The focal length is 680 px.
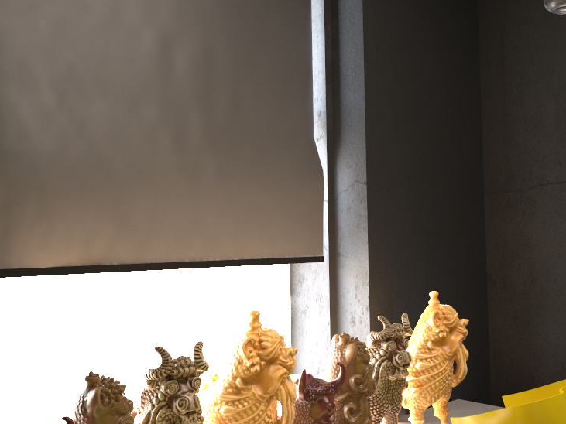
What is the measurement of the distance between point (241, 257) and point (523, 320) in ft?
6.02

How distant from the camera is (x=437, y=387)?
9.75 feet

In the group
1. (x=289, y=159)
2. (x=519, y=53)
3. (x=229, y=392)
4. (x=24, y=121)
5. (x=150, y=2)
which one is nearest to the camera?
(x=229, y=392)

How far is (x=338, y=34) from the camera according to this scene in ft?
11.6

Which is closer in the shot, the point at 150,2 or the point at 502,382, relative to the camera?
the point at 150,2

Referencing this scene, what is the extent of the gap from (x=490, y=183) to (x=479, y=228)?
278 millimetres

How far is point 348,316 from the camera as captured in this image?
11.4ft

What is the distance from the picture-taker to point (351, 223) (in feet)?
11.3

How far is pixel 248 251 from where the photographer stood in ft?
10.3

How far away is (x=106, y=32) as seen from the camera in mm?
2651

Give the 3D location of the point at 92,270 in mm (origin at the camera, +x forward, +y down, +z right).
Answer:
(2580, 222, -723)

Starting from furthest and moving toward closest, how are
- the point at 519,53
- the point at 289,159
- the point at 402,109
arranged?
the point at 519,53
the point at 402,109
the point at 289,159

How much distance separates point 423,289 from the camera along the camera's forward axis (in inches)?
145

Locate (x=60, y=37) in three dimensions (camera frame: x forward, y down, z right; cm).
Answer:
(250, -65, -83)

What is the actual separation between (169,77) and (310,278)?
1.33 metres

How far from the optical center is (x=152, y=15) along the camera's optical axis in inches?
111

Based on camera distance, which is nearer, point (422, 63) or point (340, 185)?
point (340, 185)

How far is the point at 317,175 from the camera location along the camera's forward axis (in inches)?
136

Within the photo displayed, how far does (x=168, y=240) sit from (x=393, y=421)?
1203mm

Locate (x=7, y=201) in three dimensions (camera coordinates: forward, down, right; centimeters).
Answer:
(234, -4, -96)

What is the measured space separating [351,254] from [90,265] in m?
1.39

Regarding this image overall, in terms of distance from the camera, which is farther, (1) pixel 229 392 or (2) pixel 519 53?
(2) pixel 519 53

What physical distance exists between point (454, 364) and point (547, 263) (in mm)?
766
